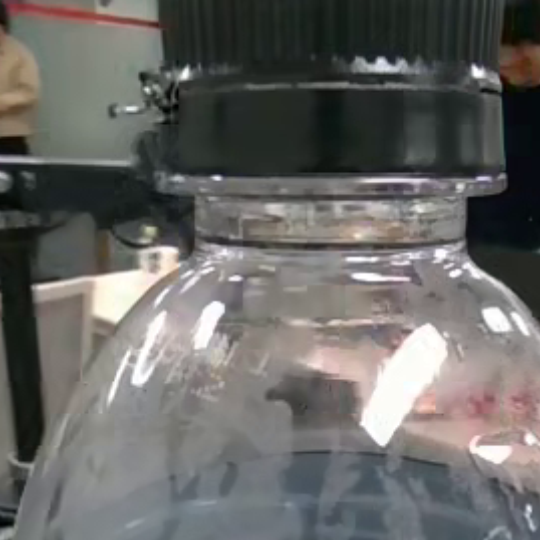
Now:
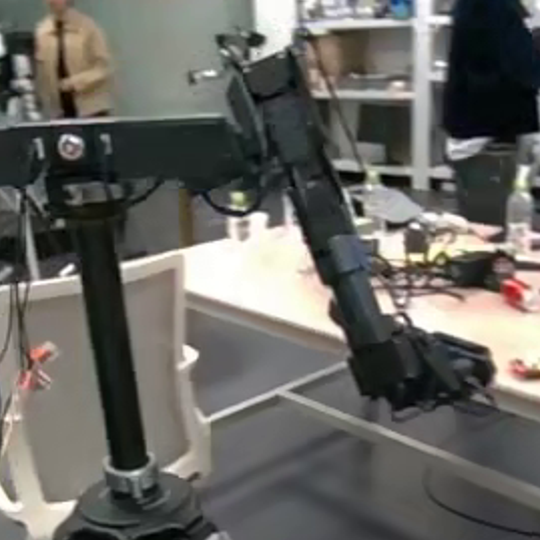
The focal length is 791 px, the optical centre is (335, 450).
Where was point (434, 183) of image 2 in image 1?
hidden
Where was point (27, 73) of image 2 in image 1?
out of view
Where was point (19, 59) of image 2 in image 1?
out of view
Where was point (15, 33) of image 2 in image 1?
out of view
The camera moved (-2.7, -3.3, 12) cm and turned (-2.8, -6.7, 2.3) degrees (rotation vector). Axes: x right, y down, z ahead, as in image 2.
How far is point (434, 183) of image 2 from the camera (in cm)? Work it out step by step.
In image 1: hidden, so can't triangulate
Estimated depth ≈ 656.4 cm
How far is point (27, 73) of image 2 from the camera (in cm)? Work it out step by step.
In image 1: out of view, so can't triangulate
Estimated depth ≈ 508.6 cm
